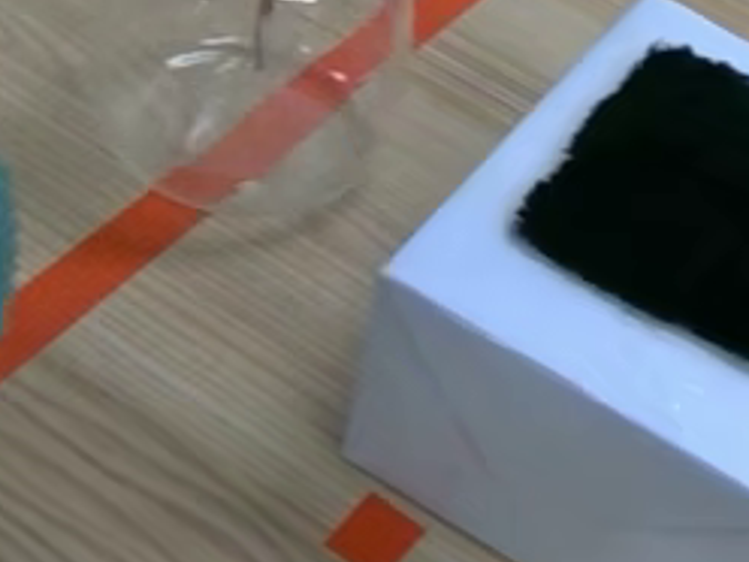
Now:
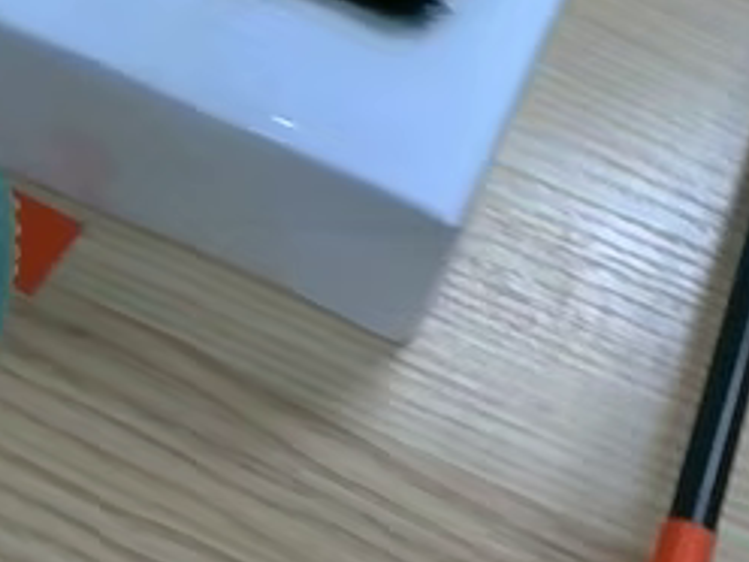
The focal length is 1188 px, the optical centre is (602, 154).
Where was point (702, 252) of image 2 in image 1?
out of view
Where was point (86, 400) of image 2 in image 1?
out of view
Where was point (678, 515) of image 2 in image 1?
out of view
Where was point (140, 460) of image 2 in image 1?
out of view
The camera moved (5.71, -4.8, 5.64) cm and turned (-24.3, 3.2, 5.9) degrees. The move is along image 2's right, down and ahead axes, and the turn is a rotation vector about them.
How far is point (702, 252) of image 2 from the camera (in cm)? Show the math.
In image 1: out of view, so can't triangulate
Estimated depth ~ 30.4 cm
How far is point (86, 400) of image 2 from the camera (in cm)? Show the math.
In image 1: out of view, so can't triangulate
Estimated depth ~ 25.5 cm
